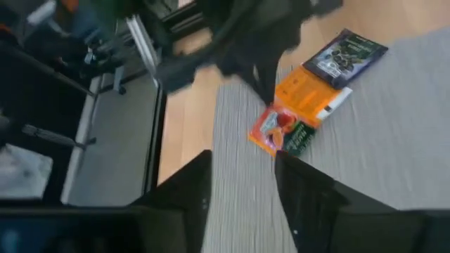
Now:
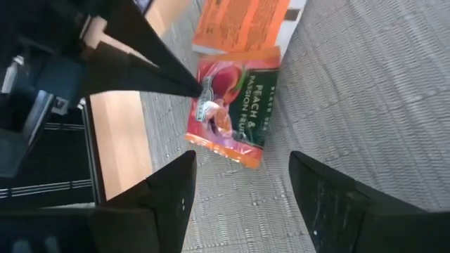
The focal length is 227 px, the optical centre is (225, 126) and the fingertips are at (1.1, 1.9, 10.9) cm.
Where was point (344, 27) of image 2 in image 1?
[349, 125]
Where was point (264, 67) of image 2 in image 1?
[308, 124]
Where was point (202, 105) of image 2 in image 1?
[267, 125]
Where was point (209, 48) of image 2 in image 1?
[281, 99]
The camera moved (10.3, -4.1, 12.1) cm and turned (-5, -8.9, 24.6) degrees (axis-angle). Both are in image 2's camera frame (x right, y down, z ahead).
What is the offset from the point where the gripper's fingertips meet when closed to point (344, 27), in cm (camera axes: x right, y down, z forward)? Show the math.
In image 1: (349, 125)
Lens distortion: small
With the camera's turn undone = (349, 125) rotated by (5, 8.9, -24.6) degrees = (383, 39)
Disparity in x = 383 - 344 = 39 px
Pixels from centre = 383 - 225 = 158 px
Depth = (focal length * move right - pixels from centre * move ahead) / disparity = (227 * 10.3 - 158 * 12.1) / 39 = (2338.1 - 1911.8) / 39 = 426.3 / 39 = 10.9 cm
Right of the camera = (x - centre x) * depth / focal length = (344 - 225) * 10.9 / 227 = 5.7 cm
Down from the camera = (y - centre y) * depth / focal length = (27 - 126) * 10.9 / 227 = -4.8 cm
From the fingertips = (right, down, depth) - fingertips = (5.7, -4.8, 10.9) - (1.1, 1.9, 10.9) = (4.6, -6.7, 0.0) cm
Between the fingers? no
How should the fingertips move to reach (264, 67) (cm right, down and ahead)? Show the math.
In image 1: (308, 124)
Lens distortion: small
With the camera's turn undone = (308, 124) rotated by (5, 8.9, -24.6) degrees = (337, 59)
Disparity in x = 337 - 264 = 73 px
Pixels from centre = 337 - 225 = 112 px
Depth = (focal length * move right - pixels from centre * move ahead) / disparity = (227 * 10.3 - 112 * 12.1) / 73 = (2338.1 - 1355.2) / 73 = 982.9 / 73 = 13.5 cm
Right of the camera = (x - centre x) * depth / focal length = (264 - 225) * 13.5 / 227 = 2.3 cm
Down from the camera = (y - centre y) * depth / focal length = (67 - 126) * 13.5 / 227 = -3.5 cm
From the fingertips = (right, down, depth) - fingertips = (2.3, -3.5, 13.5) - (1.1, 1.9, 10.9) = (1.2, -5.4, 2.6) cm
Between the fingers? no
